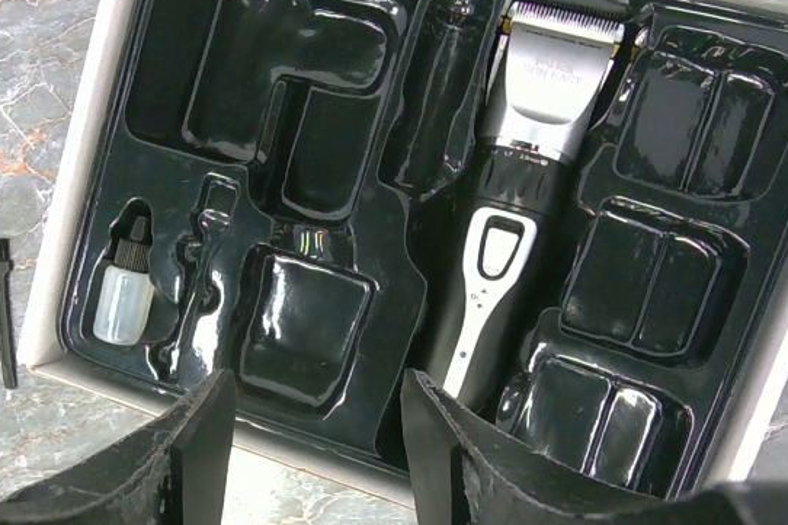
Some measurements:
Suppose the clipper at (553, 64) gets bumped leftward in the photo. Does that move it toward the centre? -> Yes.
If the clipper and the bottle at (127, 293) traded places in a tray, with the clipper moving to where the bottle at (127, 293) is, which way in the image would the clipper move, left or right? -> Left.
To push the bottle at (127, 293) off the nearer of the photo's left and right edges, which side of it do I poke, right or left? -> Right.
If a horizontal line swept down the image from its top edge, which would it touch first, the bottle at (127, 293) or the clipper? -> The clipper.
